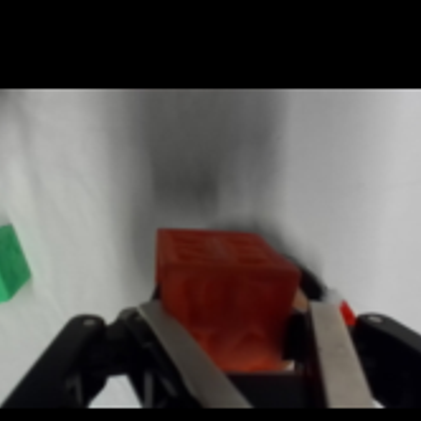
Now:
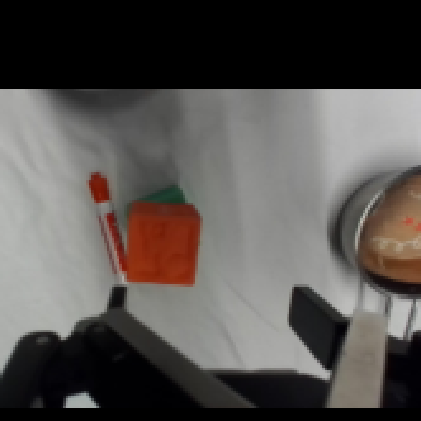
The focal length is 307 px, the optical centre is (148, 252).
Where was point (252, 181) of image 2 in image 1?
[97, 233]
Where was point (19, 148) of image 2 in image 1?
out of view
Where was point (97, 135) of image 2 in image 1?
out of view
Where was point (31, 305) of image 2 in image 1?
out of view
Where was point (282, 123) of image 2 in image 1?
[130, 177]
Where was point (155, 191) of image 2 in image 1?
out of view
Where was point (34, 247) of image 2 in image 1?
out of view
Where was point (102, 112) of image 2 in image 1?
out of view
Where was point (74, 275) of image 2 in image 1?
out of view
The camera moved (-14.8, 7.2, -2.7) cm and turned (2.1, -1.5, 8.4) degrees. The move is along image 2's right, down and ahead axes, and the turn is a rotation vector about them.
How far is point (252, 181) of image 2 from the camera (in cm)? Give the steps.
In image 1: (97, 233)
Lens distortion: small
Without the rotation = (97, 233) rotated by (-2.1, 1.5, -8.4) degrees = (104, 251)
Parallax in x = 104 - 252 = -148 px
Pixels from centre = 104 - 148 = -44 px
Depth = (focal length * move right - pixels from centre * move ahead) / parallax = (307 * (-14.8) - (-44) * (-2.7)) / (-148) = (-4543.6 - 118.8) / (-148) = -4662.4 / (-148) = 31.5 cm
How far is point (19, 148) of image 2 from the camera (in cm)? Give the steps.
In image 1: out of view, so can't triangulate
Estimated depth ~ 30.2 cm
